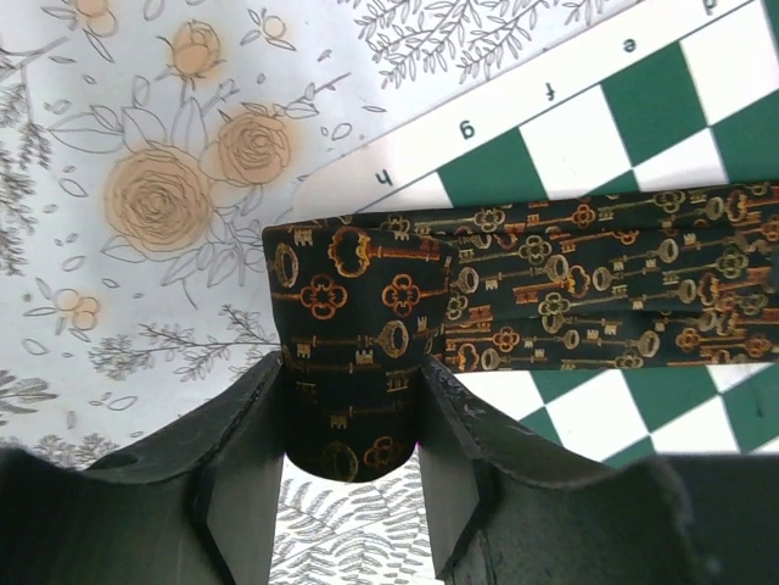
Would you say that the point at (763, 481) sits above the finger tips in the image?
No.
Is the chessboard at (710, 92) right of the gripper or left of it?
Right.
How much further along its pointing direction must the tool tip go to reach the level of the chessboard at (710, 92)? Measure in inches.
~4.7 inches.
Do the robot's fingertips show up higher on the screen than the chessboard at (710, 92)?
No.
